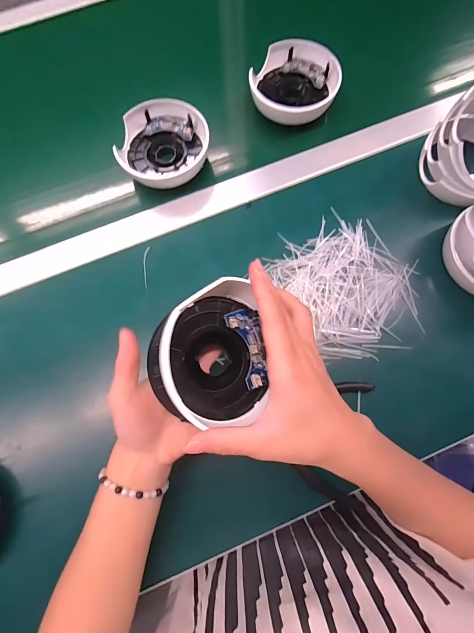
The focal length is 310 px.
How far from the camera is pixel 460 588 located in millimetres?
188

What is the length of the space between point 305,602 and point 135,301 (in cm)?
31.3

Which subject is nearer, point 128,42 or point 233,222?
point 233,222

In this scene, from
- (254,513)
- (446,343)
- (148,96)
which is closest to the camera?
(254,513)

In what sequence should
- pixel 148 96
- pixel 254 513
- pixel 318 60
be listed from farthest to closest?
pixel 148 96 → pixel 318 60 → pixel 254 513

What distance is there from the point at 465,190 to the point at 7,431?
0.569 m

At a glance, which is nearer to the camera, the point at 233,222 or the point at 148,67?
the point at 233,222

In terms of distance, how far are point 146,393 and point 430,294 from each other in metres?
0.333

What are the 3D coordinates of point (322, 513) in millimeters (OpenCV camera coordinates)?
(89, 205, 318)

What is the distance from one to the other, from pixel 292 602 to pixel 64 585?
183 millimetres

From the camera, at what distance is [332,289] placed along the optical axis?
356mm

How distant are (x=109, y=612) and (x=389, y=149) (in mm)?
564

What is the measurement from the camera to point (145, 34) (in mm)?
835

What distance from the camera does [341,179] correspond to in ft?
1.357

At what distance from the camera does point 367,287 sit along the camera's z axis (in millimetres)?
357

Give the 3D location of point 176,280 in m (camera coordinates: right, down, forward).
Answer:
(-0.073, -0.044, 0.371)

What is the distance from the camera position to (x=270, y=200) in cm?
39.4

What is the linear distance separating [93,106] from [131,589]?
44.26 inches

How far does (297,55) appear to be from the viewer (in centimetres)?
42.1

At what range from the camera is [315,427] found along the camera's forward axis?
0.642ft

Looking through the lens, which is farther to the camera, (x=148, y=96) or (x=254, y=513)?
(x=148, y=96)

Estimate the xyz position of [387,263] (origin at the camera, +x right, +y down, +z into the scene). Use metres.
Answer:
(0.178, -0.063, 0.364)

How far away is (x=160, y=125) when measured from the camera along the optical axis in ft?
1.329
